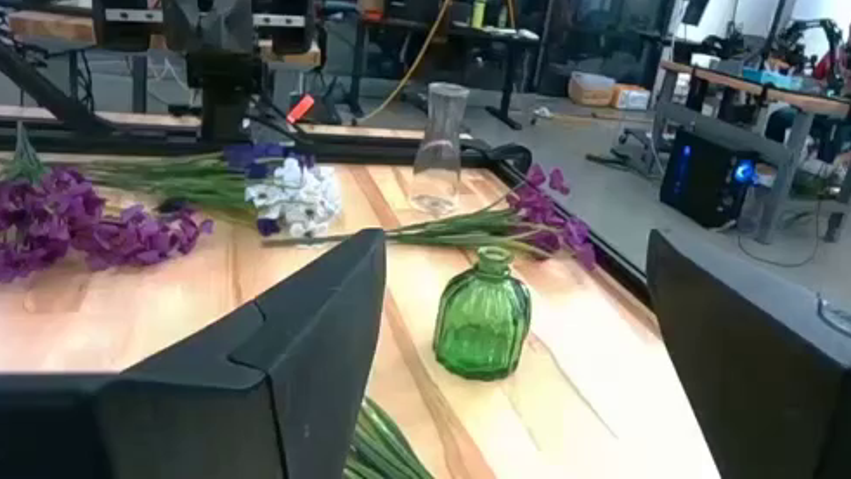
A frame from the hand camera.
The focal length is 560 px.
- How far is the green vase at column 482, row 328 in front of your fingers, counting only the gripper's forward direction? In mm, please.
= 217
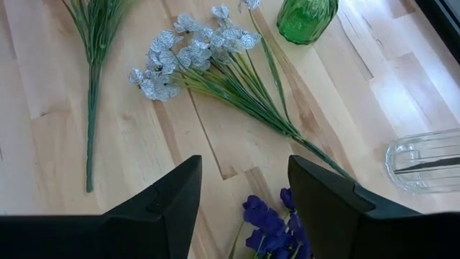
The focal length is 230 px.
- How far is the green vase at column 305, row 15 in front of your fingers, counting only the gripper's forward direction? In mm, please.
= 203
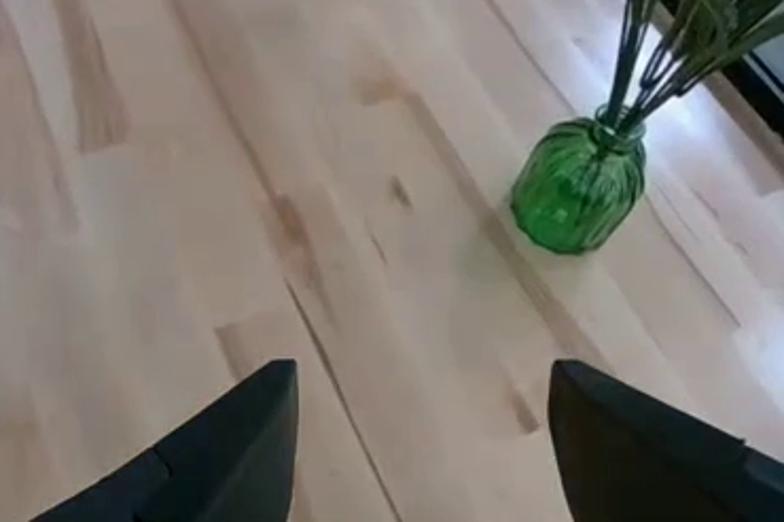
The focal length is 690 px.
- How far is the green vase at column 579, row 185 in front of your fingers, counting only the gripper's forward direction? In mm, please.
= 263
